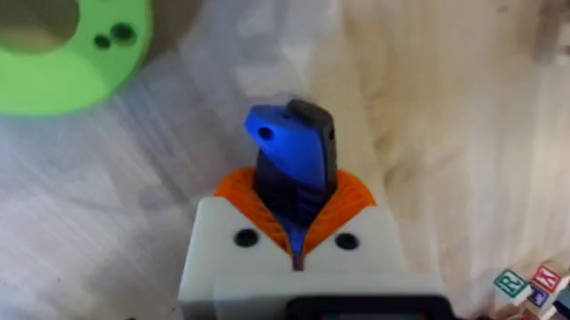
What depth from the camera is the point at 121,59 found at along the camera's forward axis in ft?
0.436

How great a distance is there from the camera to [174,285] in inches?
8.49

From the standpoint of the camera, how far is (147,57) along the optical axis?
154 mm

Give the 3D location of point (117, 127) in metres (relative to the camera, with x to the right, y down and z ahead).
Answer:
(-0.085, -0.014, 0.161)

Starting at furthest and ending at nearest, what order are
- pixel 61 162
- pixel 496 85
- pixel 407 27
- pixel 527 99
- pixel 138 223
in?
pixel 527 99 → pixel 496 85 → pixel 407 27 → pixel 138 223 → pixel 61 162

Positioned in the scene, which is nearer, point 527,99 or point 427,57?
point 427,57

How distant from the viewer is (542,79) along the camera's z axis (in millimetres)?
302

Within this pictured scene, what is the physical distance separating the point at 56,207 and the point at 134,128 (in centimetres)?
5.6

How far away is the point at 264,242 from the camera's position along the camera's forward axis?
12.7 cm

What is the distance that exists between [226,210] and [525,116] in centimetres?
30.9

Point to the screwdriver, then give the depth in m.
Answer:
(292,164), 0.163 m

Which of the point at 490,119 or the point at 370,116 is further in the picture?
the point at 490,119

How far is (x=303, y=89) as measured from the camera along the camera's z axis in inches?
7.75

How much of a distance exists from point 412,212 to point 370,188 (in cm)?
6.5

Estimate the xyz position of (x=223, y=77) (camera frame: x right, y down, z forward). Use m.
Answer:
(-0.035, -0.041, 0.173)

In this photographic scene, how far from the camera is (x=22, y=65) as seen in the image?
120mm

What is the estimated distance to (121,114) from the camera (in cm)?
15.9

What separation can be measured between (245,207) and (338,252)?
0.176 ft
